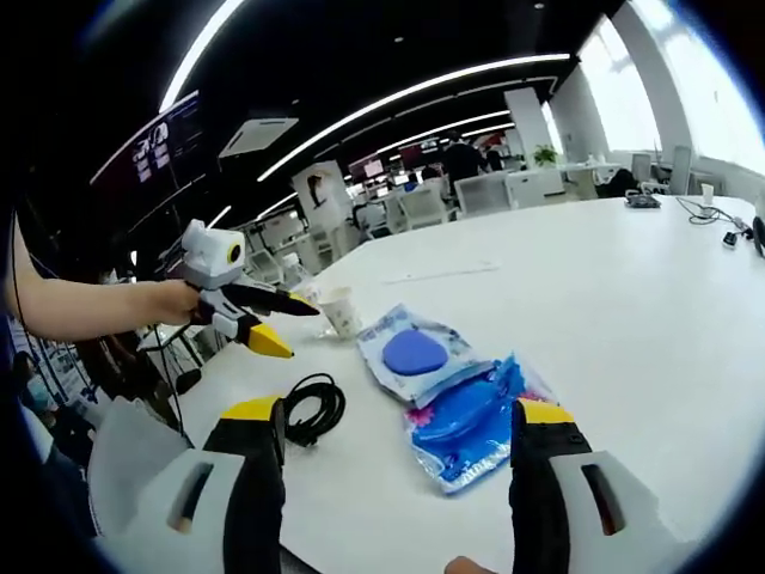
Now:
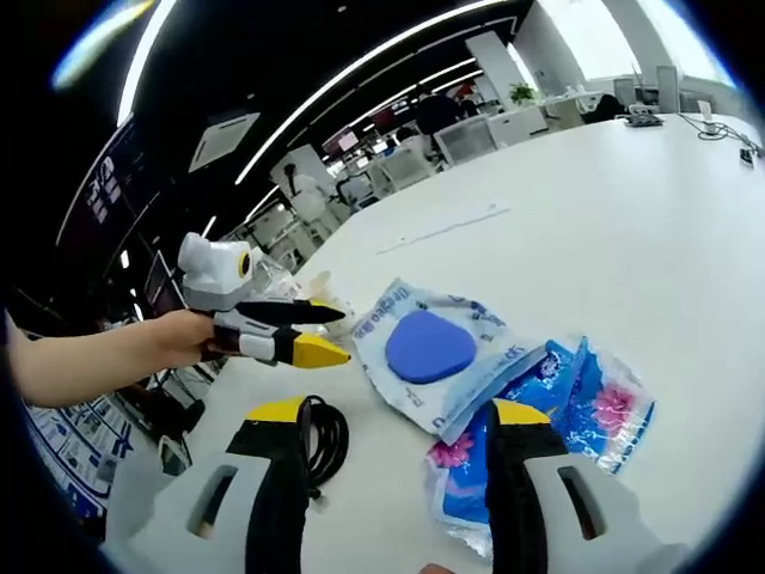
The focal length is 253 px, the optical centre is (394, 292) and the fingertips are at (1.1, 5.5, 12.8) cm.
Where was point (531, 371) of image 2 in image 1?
[480, 375]
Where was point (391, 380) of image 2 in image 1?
[384, 370]
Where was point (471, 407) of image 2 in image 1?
[435, 390]
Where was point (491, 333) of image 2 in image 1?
[459, 350]
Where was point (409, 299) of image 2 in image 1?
[406, 320]
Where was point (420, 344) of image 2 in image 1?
[408, 351]
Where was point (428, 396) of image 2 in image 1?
[409, 382]
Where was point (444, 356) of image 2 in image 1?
[423, 360]
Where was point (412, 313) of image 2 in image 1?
[406, 331]
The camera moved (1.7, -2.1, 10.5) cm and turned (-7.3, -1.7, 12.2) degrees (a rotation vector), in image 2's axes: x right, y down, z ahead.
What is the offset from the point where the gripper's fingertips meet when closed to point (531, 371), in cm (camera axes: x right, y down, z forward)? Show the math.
Same point in image 1: (480, 375)
Lens distortion: significant, but it mostly cancels in the depth
With the camera's turn undone = (480, 375) rotated by (7.3, 1.7, -12.2) degrees = (498, 321)
Parallax in y = 321 - 371 = -50 px
Pixels from centre = 321 - 292 = 29 px
Depth = (focal length * move down - pixels from centre * move ahead) / parallax = (253 * (-2.1) - 29 * 10.5) / (-50) = (-531.3 - 304.5) / (-50) = -835.8 / (-50) = 16.7 cm
Right of the camera ≈ 10.5 cm
Down from the camera ≈ 6.1 cm
From the fingertips = (right, down, depth) - fingertips = (10.5, 6.1, 16.7) - (1.1, 5.5, 12.8) = (9.4, 0.6, 3.9) cm
Between the fingers? no
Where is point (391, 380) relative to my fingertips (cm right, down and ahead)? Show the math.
Same point in image 1: (384, 370)
Lens distortion: small
With the camera's turn undone = (384, 370) rotated by (7.3, 1.7, -12.2) degrees = (405, 336)
Parallax in y = 336 - 380 = -44 px
Pixels from centre = 336 - 292 = 44 px
Depth = (focal length * move down - pixels from centre * move ahead) / parallax = (253 * (-2.1) - 44 * 10.5) / (-44) = (-531.3 - 462) / (-44) = -993.3 / (-44) = 22.6 cm
Right of the camera ≈ -0.3 cm
Down from the camera ≈ 8.3 cm
From the fingertips = (right, down, depth) - fingertips = (-0.3, 8.3, 22.6) - (1.1, 5.5, 12.8) = (-1.4, 2.8, 9.8) cm
Between the fingers? no
